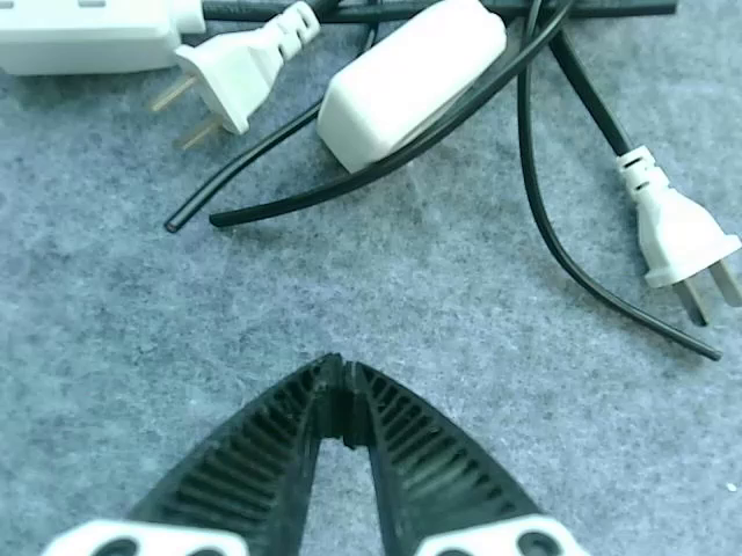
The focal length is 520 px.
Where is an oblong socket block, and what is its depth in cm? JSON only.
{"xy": [412, 75], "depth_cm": 12.5}
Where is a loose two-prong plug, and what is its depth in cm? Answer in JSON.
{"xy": [238, 70], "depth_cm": 14.3}
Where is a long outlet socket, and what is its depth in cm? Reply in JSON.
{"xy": [82, 28], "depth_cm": 14.0}
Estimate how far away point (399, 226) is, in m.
0.153
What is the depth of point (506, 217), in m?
0.157
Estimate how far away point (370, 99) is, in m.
0.121
